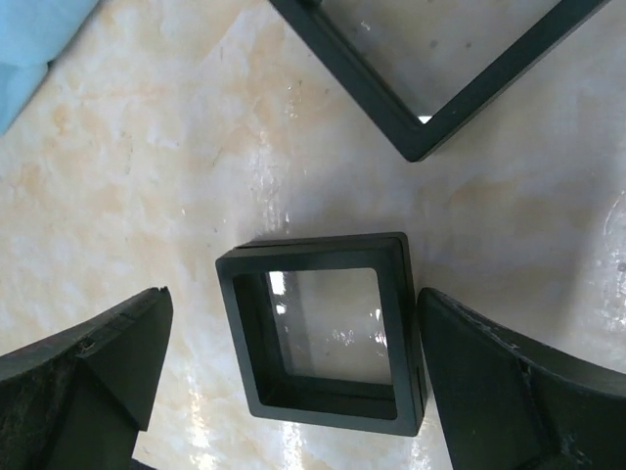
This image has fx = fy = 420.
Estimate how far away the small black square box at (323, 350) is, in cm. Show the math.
Actual span ≈ 7.3 cm
Edges: (312, 239), (331, 426)
Span in the image = √((331 − 312)² + (426 − 239)²) = 188 px
Distance from the camera = focal length × actual span / span in the image = 420 × 7.3 / 188 = 16.3 cm
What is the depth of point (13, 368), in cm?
7.7
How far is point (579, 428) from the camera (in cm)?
6.3
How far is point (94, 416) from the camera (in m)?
0.094
